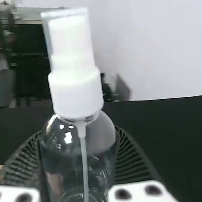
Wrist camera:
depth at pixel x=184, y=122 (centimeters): 38
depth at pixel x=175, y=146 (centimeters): 33
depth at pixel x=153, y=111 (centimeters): 40
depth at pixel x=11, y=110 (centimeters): 40
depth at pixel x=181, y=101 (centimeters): 42
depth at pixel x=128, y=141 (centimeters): 11
